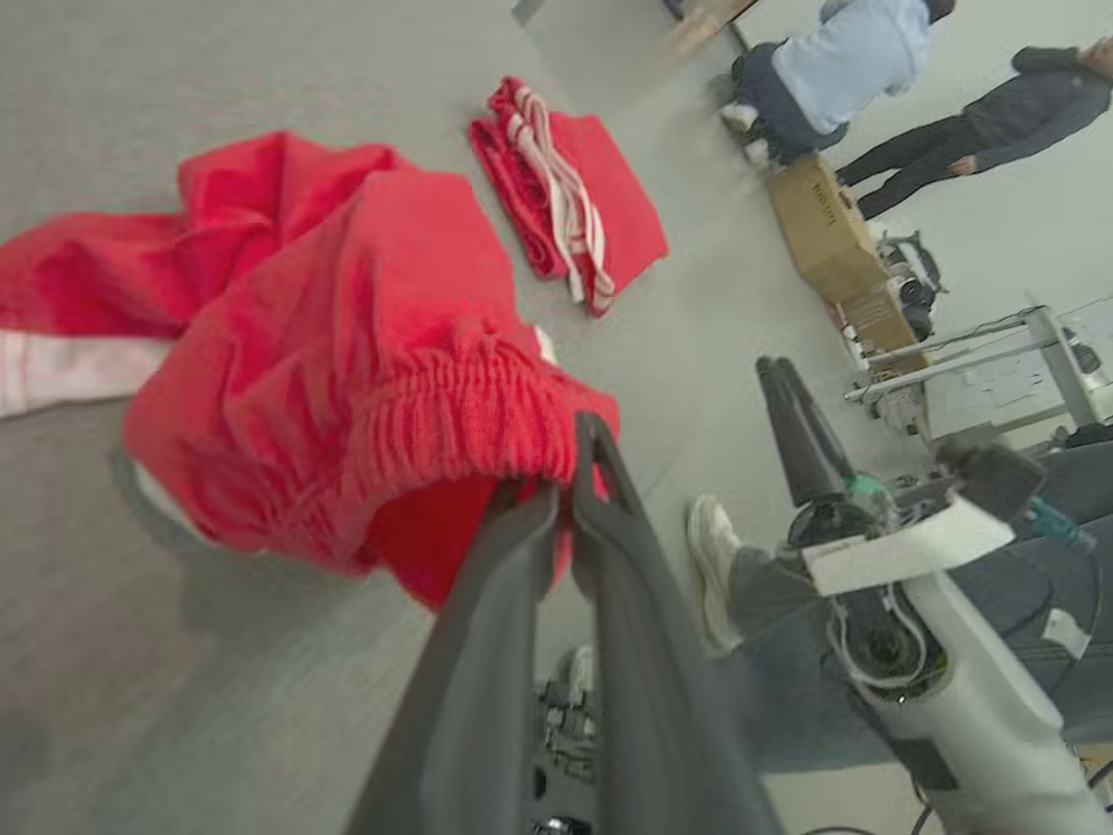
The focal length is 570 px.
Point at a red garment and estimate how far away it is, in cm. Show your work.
Location: (564, 181)
Edge pixels: (501, 86), (623, 287)
Size in the image = sqrt((623 - 501)^2 + (287 - 86)^2) = 235 px
True size ≈ 17.0 cm
Distance = focal length * true size / size in the image = 570 * 17.0 / 235 = 41.2 cm
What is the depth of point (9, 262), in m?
0.17
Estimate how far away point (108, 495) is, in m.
0.17
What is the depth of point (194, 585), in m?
0.18
